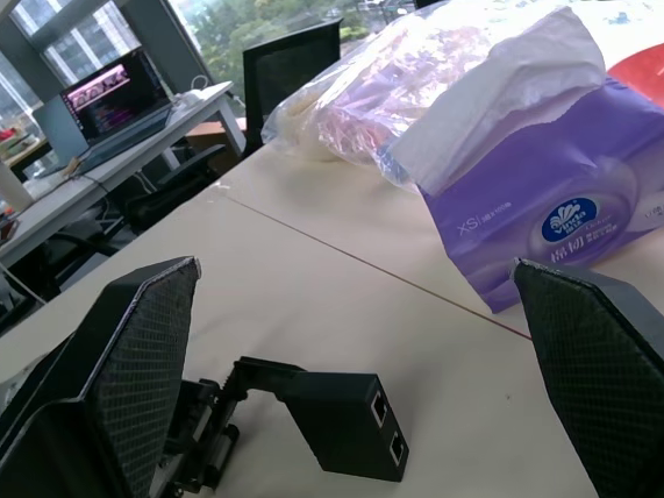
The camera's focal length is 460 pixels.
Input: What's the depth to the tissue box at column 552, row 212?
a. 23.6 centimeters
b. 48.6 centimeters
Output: a. 23.6 centimeters
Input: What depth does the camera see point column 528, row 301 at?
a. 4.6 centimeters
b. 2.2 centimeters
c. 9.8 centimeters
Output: c. 9.8 centimeters
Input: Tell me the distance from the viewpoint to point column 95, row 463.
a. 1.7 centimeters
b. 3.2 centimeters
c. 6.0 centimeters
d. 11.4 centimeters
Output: c. 6.0 centimeters
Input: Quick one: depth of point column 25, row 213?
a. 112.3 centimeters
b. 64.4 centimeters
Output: a. 112.3 centimeters
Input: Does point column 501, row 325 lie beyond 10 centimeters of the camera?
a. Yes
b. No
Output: a. Yes
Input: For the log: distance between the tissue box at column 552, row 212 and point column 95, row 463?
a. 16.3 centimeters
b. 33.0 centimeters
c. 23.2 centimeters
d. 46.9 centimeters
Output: c. 23.2 centimeters
